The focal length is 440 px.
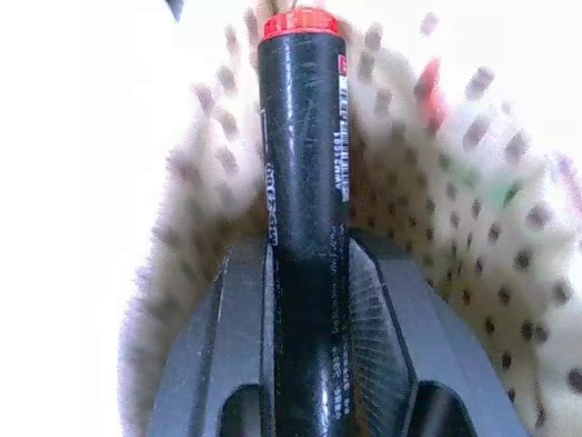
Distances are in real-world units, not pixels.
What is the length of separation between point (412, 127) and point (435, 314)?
4.7 centimetres

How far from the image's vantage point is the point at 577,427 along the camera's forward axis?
0.07 metres

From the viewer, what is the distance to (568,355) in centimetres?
6.9

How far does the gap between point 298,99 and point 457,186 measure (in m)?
0.04

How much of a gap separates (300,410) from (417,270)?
42 mm

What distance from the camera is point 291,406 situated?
0.310 feet

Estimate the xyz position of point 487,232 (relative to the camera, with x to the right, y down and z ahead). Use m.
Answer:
(0.040, 0.003, 0.089)

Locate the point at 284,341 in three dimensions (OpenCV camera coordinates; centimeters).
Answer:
(-0.1, 2.6, 9.2)

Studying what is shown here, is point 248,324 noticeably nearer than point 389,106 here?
Yes

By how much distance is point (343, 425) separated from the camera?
9.6cm

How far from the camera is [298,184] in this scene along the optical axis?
0.09 m

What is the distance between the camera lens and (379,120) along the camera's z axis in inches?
4.03

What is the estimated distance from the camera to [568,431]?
6.8 cm

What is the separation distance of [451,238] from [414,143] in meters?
0.02

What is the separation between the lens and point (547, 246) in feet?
0.24

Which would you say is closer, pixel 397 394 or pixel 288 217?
pixel 397 394

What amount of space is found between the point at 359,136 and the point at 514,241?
0.147 feet

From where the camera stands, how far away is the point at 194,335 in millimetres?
65

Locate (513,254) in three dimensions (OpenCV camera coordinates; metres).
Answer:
(0.041, 0.006, 0.080)
